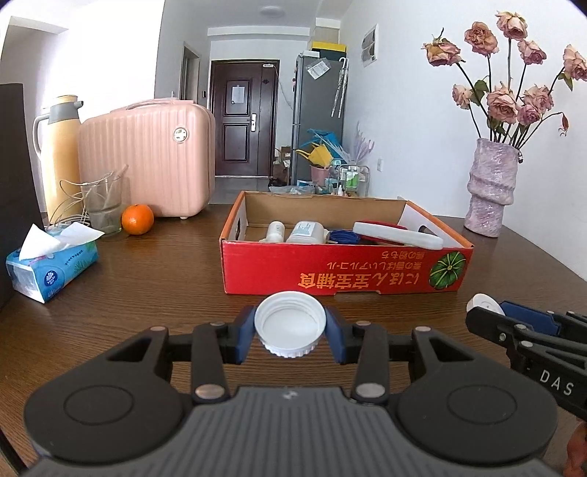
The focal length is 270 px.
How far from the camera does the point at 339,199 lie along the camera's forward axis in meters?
0.51

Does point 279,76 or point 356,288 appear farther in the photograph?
point 279,76

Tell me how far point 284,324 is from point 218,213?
481 mm

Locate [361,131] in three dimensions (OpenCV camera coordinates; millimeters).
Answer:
(626, -1014, 2259)

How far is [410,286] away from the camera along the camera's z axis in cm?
32.9

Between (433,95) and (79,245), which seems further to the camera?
(433,95)

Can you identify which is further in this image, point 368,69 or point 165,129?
point 368,69

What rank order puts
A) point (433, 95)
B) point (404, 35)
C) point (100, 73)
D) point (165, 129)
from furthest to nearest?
1. point (100, 73)
2. point (404, 35)
3. point (433, 95)
4. point (165, 129)

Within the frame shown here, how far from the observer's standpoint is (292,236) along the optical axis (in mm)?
322

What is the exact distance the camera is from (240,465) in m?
0.04

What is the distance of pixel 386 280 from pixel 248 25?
4.76 m

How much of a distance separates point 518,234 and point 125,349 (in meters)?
0.93

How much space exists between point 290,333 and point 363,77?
2.61 m

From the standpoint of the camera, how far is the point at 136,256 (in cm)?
38.6

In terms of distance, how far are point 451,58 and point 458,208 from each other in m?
0.79

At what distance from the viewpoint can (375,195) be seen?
196.7 centimetres

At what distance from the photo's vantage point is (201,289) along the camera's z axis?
0.32 m

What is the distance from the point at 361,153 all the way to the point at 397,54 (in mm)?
980

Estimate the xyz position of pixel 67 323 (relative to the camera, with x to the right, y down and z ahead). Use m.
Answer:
(-0.257, 0.091, 0.227)

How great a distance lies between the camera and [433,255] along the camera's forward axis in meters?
0.31

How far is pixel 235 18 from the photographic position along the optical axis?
9.994ft

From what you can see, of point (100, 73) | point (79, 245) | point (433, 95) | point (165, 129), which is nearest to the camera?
point (79, 245)

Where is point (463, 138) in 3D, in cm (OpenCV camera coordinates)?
(72.4, -44.4, 92.8)
